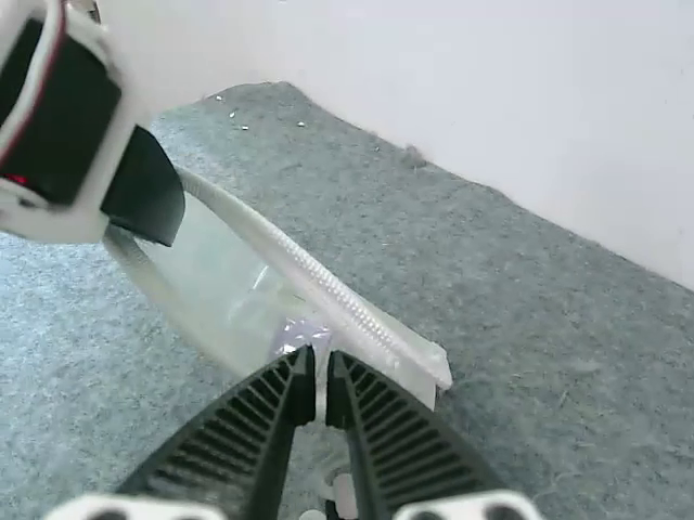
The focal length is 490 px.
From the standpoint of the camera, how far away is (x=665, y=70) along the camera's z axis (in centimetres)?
33.0

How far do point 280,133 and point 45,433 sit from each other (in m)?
0.33

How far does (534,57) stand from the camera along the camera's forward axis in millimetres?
388

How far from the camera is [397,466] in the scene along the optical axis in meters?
0.09

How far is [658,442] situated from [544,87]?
269 millimetres

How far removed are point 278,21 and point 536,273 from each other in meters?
0.43

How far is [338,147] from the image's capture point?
1.584 feet

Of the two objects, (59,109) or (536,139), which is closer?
(59,109)

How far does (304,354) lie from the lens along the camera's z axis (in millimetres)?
126

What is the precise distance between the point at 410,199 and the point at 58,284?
0.28 m

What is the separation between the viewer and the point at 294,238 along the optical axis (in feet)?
1.25

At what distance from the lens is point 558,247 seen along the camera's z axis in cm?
38.5

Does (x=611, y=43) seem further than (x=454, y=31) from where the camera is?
No

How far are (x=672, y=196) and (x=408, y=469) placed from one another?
36.2cm

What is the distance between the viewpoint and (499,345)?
12.52 inches

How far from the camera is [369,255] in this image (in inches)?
14.62

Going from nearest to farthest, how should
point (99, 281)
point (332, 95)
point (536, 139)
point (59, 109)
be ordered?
point (59, 109), point (99, 281), point (536, 139), point (332, 95)

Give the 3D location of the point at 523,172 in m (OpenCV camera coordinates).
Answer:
(0.148, -0.078, 0.436)

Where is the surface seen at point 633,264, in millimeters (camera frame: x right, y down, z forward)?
(210, 3, 372)

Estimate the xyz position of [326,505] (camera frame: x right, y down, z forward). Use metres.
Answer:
(-0.015, 0.123, 0.247)

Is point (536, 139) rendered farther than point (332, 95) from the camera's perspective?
No

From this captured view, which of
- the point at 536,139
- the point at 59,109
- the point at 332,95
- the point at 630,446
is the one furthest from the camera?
the point at 332,95

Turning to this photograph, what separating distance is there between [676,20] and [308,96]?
38.1cm
